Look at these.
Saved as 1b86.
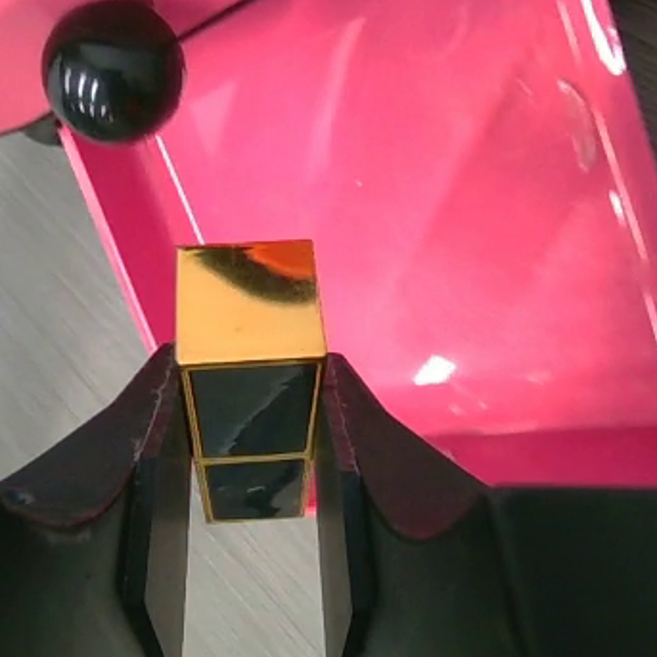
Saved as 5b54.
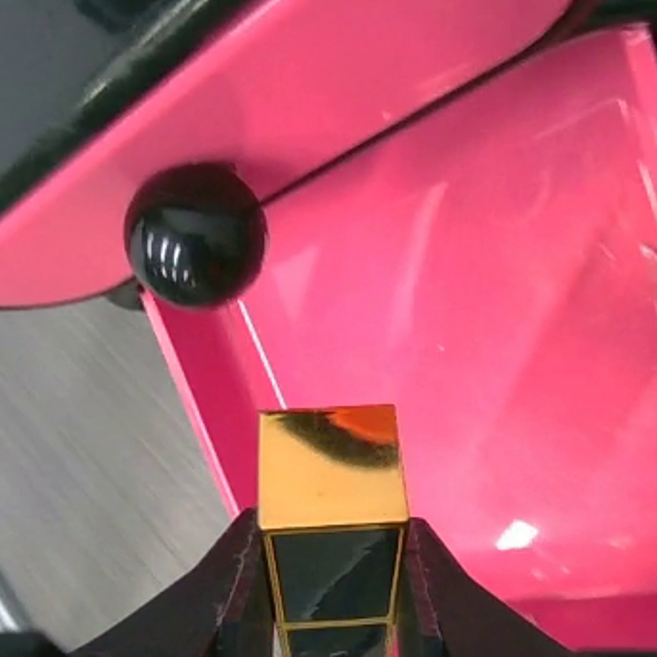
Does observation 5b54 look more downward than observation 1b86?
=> no
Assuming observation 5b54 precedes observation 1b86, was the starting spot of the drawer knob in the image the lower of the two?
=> yes
